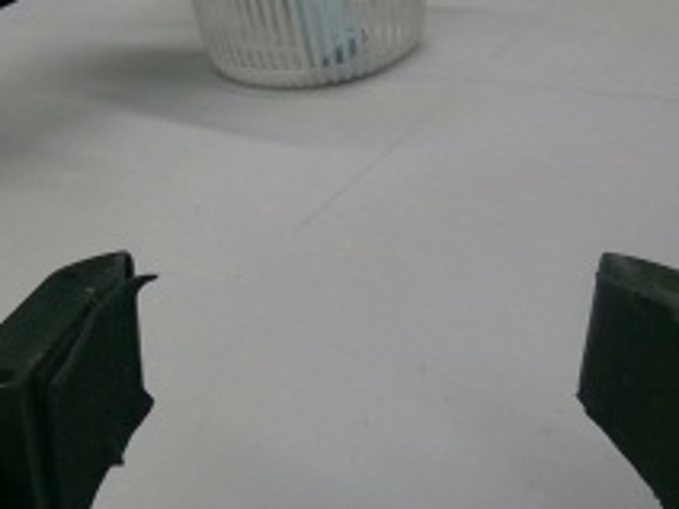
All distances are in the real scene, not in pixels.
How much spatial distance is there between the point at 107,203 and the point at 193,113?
8.5 cm

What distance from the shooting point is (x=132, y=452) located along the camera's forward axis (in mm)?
181

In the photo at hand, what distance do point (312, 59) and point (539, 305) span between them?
193 mm

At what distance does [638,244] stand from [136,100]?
28.2 cm

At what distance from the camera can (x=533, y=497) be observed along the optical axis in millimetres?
155

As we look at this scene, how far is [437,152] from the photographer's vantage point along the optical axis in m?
0.286

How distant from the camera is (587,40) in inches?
13.96

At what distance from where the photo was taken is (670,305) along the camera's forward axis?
8.6 centimetres

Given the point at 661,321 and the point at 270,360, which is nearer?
the point at 661,321

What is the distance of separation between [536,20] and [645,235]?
0.674ft

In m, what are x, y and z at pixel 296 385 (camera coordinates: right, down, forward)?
(-0.012, 0.037, 0.193)

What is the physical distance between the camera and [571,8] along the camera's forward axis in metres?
0.393

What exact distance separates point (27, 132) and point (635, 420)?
14.51 inches

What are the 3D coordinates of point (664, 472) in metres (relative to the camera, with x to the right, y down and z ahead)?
(0.040, 0.027, 0.087)

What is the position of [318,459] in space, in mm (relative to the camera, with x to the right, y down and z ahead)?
(-5, 51, 171)

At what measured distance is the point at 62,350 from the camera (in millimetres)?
73

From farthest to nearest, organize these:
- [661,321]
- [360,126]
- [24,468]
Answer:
[360,126], [661,321], [24,468]

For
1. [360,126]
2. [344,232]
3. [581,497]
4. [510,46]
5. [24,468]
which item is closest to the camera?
[24,468]

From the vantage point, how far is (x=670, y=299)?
87 millimetres

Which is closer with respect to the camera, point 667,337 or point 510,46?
point 667,337

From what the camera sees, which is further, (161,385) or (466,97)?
(466,97)

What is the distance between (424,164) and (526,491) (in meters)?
0.152

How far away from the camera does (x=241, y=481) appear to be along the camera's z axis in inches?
6.66
